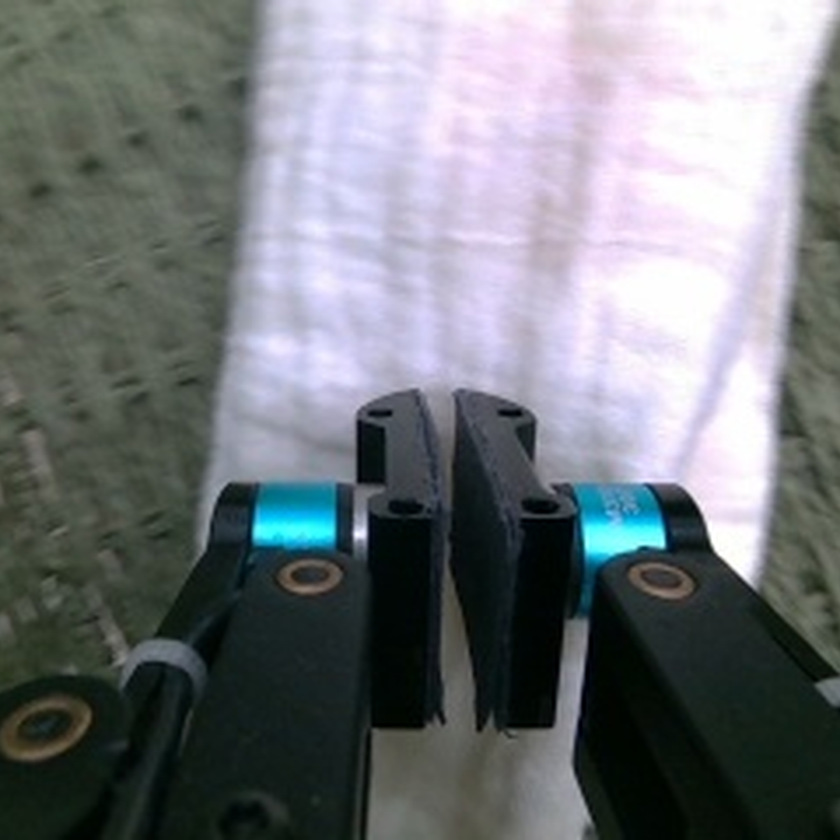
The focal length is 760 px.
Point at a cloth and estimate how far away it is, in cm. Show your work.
Pixel: (519, 190)
Edge pixels: (245, 211), (789, 288)
Size in pixels = sqrt((789 - 245)**2 + (288 - 211)**2) = 549 px
Physical size ~ 9.5 cm
Distance = focal length * physical size / size in pixels = 760 * 9.5 / 549 = 13.2 cm
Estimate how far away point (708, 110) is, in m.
0.128
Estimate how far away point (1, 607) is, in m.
0.145
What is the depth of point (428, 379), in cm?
13.3
